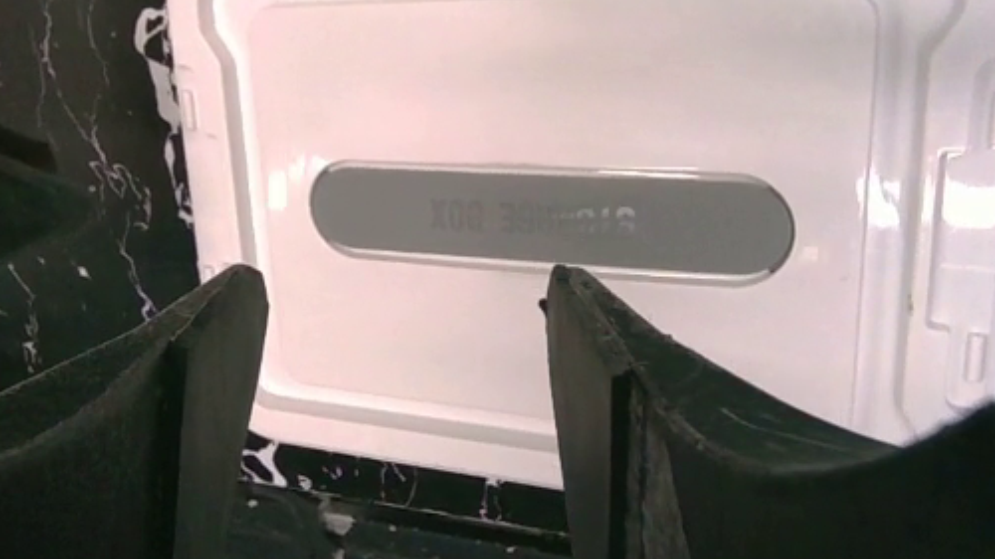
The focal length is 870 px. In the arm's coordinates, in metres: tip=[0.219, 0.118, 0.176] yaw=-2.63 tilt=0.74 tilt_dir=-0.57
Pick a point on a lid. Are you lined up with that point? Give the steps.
Lid: at (669, 84)
Going straight down, the gripper lands at: (596, 140)
Error right in the picture ≈ 0.022 m
Error up in the picture ≈ 0.020 m
Picture right, in the arm's axes = (cos(yaw), sin(yaw)) = (cos(-2.63), sin(-2.63)) = (-0.872, -0.490)
Picture up, in the arm's axes = (-sin(yaw), cos(yaw)) = (0.490, -0.872)
Move = error right · picture right + error up · picture up = 0.022 · (-0.872, -0.490) + 0.020 · (0.490, -0.872) = (-0.009, -0.028) m
Target = tip + move = (0.219, 0.118) + (-0.009, -0.028) = (0.210, 0.090) m
Length of the move = √((-0.009)² + (-0.028)²) = 0.029 m
Lined up (within 0.02 m)? 0.029 ≥ 0.02, so no
